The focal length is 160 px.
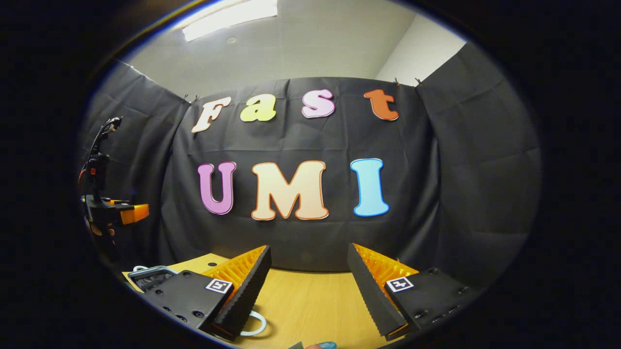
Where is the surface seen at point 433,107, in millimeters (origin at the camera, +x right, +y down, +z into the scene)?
(801, -527, 674)

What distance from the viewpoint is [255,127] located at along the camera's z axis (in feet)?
2.688

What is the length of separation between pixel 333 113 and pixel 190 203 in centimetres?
105.0

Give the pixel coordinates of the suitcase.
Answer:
[148,276]

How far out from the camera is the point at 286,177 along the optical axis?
2.414 ft

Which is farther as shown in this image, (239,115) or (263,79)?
(263,79)

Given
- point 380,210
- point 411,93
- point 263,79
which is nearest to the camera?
point 380,210

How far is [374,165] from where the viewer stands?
2.396 ft

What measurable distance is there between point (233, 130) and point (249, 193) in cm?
45.4

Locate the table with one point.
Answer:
(310, 300)

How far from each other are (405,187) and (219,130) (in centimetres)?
114.5

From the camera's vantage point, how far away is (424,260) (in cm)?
63.0

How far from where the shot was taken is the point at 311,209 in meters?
0.697

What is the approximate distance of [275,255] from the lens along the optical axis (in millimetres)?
676

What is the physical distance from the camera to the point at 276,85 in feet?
2.985

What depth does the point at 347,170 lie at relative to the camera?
0.740m

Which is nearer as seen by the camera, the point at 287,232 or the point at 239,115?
the point at 287,232

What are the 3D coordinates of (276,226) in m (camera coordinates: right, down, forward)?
(-0.164, 0.254, 0.694)

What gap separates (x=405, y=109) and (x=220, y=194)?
4.064ft
